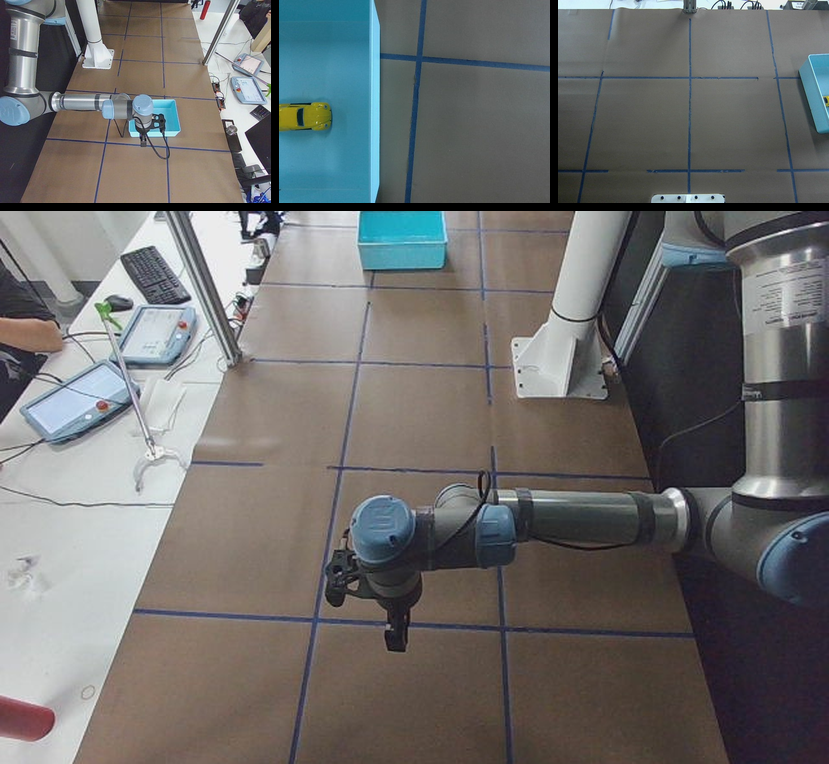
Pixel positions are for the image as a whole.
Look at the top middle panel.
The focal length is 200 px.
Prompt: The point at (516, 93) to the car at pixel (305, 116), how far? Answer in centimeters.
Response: 37

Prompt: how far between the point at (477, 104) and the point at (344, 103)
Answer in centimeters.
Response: 24

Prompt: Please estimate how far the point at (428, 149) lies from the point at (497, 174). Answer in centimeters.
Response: 13

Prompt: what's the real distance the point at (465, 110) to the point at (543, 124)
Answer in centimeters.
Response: 14

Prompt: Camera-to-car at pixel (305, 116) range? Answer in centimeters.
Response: 32

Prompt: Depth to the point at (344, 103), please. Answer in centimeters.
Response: 35

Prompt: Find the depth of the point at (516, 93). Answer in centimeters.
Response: 36

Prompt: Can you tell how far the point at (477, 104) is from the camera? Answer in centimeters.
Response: 36

